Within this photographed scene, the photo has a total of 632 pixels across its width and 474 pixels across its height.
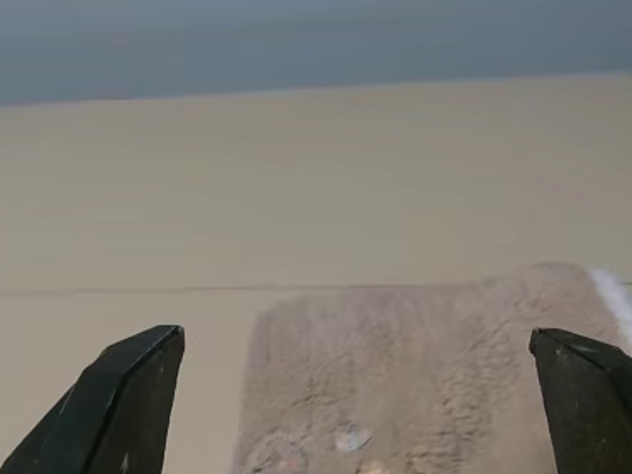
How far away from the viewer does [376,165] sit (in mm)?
652

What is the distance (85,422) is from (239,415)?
0.770ft

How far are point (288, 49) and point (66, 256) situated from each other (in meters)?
0.74

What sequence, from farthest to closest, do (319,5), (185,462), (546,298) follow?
(319,5) → (546,298) → (185,462)

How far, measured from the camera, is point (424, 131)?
75.5cm

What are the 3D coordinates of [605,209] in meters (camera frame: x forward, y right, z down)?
(0.520, 0.221, -0.020)

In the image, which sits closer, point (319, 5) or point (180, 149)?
point (180, 149)

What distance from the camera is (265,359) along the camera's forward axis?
354mm

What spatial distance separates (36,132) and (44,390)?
0.64 metres

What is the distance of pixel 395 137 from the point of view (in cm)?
73.4

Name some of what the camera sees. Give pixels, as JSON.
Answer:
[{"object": "towel", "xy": [412, 410]}]

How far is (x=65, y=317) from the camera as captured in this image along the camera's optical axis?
16.15 inches

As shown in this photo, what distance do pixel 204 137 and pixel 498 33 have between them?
1.911ft

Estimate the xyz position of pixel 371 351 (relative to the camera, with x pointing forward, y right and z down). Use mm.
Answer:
(354, 30, 62)

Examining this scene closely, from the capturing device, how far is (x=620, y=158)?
2.056 ft

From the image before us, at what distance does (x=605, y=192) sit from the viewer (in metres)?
0.55

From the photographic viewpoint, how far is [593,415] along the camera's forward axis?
0.317 feet

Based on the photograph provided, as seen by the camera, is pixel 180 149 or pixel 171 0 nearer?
pixel 180 149
